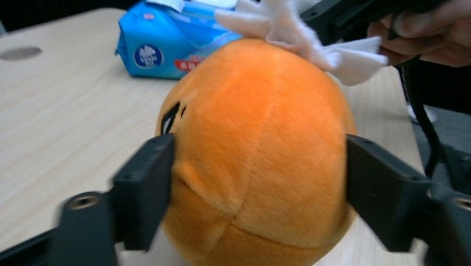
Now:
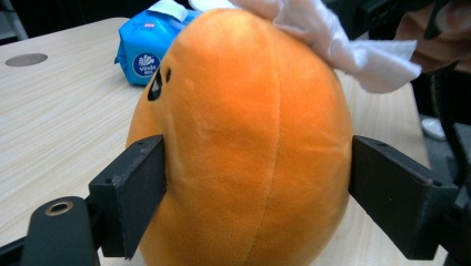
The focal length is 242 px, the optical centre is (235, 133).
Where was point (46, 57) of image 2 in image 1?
[40, 50]
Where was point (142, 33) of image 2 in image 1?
[142, 25]
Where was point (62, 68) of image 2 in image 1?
[59, 61]
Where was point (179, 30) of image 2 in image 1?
[179, 22]
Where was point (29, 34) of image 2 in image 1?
[7, 28]
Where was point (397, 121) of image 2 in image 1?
[386, 104]
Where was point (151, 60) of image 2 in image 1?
[152, 51]
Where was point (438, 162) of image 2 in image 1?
[421, 145]
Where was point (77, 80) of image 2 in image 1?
[76, 73]
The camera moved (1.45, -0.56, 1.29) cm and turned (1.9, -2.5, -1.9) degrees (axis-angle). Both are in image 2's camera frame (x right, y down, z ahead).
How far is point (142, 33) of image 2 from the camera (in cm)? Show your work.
Match in image 1: (142, 25)
Lens distortion: small
Corrected for the turn = (142, 25) rotated by (-1.9, 2.5, 1.9) degrees = (159, 33)
Disparity in x = 159 - 142 = 17 px
Pixels from centre = 159 - 235 = -76 px
Depth = (focal length * move right - pixels from centre * move ahead) / disparity = (242 * 1.45 - (-76) * 1.29) / 17 = (350.9 - (-98.04)) / 17 = 448.94 / 17 = 26.4 cm
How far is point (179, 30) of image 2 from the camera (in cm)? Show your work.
Match in image 1: (179, 22)
Lens distortion: small
Corrected for the turn = (179, 22) rotated by (-1.9, 2.5, 1.9) degrees = (194, 31)
Disparity in x = 194 - 179 = 15 px
Pixels from centre = 194 - 235 = -41 px
Depth = (focal length * move right - pixels from centre * move ahead) / disparity = (242 * 1.45 - (-41) * 1.29) / 15 = (350.9 - (-52.89)) / 15 = 403.79 / 15 = 26.9 cm
